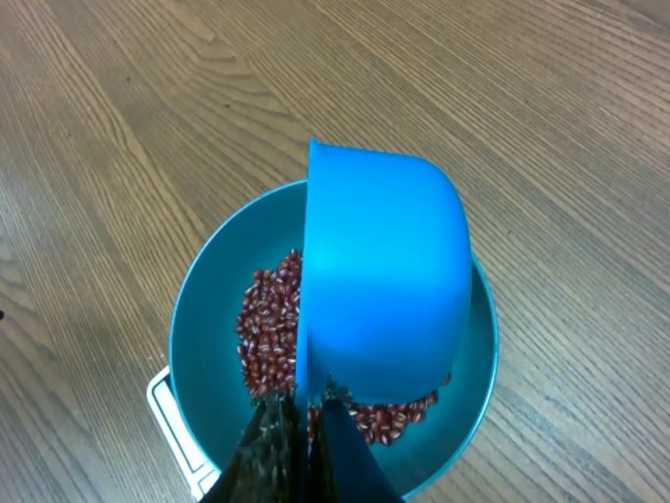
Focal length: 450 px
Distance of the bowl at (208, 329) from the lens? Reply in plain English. The range from the camera to the bowl at (208, 329) is 26.7 cm.
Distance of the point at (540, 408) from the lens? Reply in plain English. The range from the camera to the point at (540, 408) is 28.7 cm.
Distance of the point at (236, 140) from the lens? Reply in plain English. The range from the camera to the point at (236, 140) is 39.8 cm.
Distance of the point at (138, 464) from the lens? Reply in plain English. The range from the camera to the point at (138, 464) is 32.6 cm.
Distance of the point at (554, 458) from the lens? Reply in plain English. The range from the camera to the point at (554, 458) is 27.8 cm.
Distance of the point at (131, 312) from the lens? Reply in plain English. The range from the camera to the point at (131, 312) is 36.6 cm.
